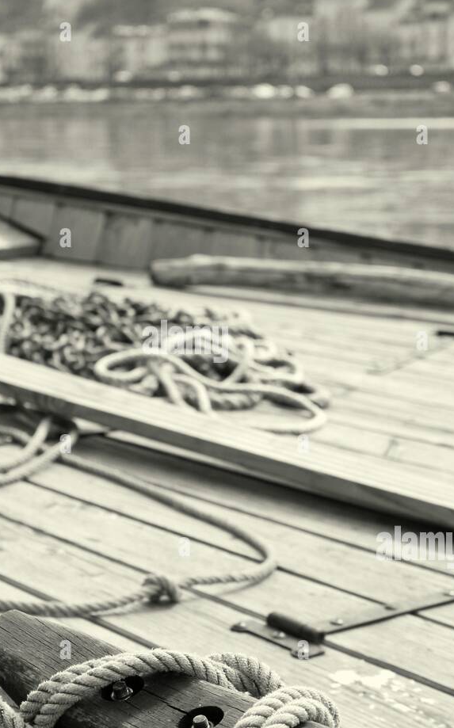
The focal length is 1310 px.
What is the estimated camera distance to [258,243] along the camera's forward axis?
6.20 m

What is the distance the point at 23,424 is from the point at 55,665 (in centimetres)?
213

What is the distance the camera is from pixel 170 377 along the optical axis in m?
3.68

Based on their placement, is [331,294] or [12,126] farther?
[12,126]

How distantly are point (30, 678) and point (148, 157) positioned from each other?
42.4 m

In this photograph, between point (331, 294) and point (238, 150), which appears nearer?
point (331, 294)

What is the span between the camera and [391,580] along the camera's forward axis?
245 centimetres

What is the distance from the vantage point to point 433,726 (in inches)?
73.2

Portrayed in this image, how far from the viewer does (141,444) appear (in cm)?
329

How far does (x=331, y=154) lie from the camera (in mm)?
43745

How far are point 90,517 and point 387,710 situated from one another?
101 centimetres

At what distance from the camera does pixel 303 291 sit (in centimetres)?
568

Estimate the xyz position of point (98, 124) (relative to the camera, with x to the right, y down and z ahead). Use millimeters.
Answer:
(-6746, -12575, 68778)

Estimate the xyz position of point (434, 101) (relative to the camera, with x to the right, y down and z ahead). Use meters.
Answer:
(12.16, -15.42, 77.35)

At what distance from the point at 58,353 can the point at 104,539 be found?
1.39 meters

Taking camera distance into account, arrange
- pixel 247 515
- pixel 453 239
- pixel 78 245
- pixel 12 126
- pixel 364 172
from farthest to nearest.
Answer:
1. pixel 12 126
2. pixel 364 172
3. pixel 453 239
4. pixel 78 245
5. pixel 247 515

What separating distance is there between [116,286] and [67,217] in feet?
3.61

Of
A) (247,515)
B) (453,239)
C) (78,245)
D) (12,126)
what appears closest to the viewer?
(247,515)

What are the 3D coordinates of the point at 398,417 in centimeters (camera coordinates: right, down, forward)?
(47, 15, 364)

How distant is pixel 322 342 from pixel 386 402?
3.01 feet

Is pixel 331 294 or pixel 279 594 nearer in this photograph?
pixel 279 594

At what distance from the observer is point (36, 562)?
2.49m

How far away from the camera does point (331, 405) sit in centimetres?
379
